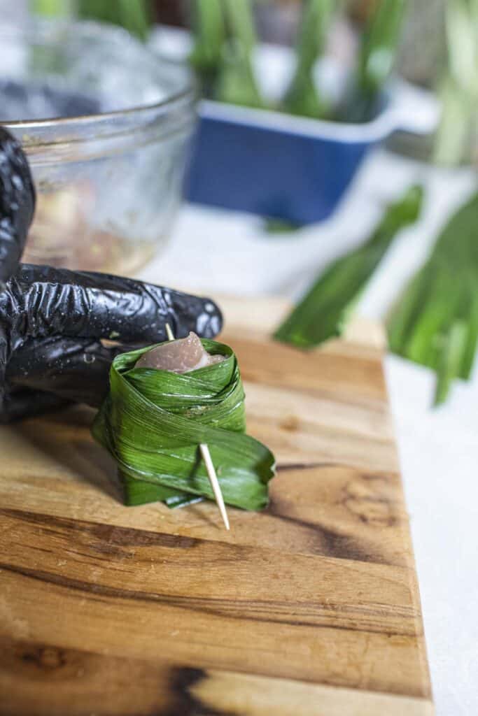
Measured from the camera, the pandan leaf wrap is 30.3 centimetres away.
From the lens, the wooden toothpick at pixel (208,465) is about 30.6 centimetres away.
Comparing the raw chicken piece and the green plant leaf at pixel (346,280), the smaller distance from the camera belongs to the raw chicken piece.
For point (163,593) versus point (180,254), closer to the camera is point (163,593).
